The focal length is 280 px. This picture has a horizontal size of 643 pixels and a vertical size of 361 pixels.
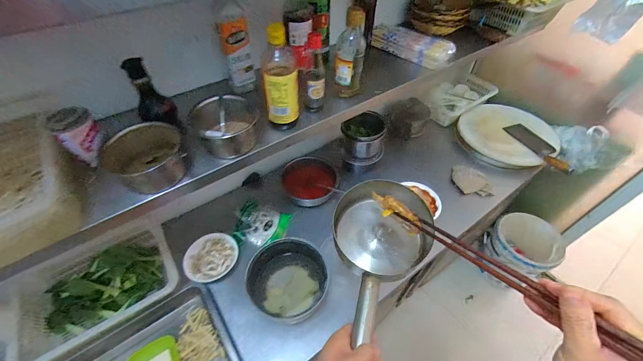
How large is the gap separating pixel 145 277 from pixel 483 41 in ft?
4.284

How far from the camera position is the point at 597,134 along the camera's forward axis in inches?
40.91

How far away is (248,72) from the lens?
26.22 inches

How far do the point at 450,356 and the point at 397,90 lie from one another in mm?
1197

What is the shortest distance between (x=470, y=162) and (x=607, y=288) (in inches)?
52.01

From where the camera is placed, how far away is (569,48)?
1.125m

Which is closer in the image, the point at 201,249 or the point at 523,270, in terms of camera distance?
the point at 201,249

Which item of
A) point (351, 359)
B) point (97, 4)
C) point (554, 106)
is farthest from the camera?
point (554, 106)

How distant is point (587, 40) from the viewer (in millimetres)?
1035

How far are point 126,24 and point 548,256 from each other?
1840 mm

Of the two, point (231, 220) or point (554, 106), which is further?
point (554, 106)

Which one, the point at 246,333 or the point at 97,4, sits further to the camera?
the point at 246,333

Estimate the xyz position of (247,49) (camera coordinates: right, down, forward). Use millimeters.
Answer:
(-169, -299, 633)

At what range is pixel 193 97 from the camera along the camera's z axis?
0.666 m

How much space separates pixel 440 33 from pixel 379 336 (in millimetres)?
1228

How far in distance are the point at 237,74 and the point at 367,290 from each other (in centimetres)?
55.1

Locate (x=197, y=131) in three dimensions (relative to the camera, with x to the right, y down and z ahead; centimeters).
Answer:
(-25.3, -10.0, 56.6)

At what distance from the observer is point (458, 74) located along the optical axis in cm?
134.4

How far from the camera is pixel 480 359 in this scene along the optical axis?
1.240 m

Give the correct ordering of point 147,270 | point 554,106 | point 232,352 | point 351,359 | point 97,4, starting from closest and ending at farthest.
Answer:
point 351,359
point 97,4
point 232,352
point 147,270
point 554,106

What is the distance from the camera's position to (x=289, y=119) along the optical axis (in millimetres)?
590

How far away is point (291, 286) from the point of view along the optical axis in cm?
77.4

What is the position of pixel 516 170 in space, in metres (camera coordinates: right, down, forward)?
(0.729, -0.036, 1.039)
